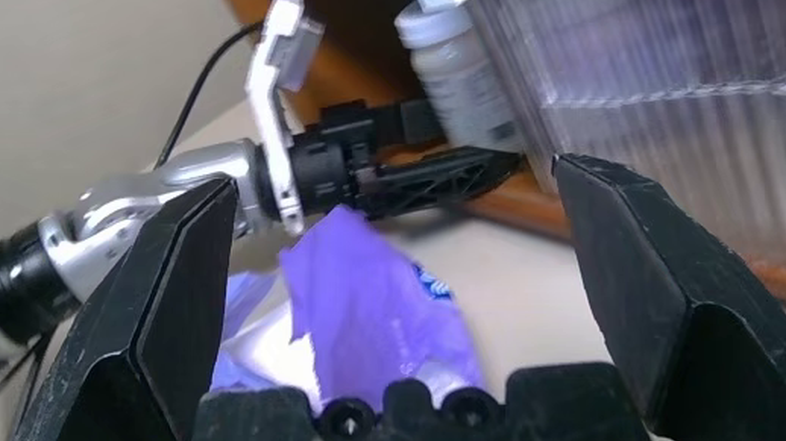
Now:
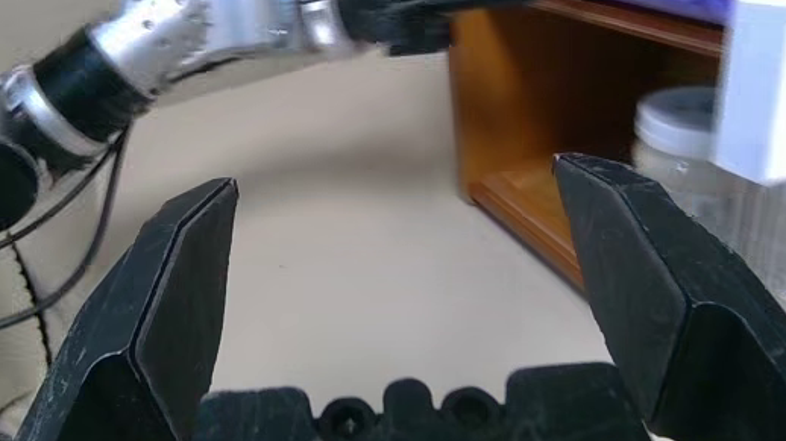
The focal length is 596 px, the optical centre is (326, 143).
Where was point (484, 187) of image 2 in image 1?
hidden
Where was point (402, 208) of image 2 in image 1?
hidden
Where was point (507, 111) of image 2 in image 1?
[329, 67]
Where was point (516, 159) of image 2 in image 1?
hidden
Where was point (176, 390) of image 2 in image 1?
on the gripper
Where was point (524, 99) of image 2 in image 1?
[340, 51]
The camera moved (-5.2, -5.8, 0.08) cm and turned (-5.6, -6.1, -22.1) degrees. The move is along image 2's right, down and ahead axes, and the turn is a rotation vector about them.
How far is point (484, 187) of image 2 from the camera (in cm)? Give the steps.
Same point in image 1: hidden, so can't triangulate
Depth ~ 41.9 cm
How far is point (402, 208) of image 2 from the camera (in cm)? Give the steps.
Same point in image 1: hidden, so can't triangulate
Depth ~ 44.8 cm
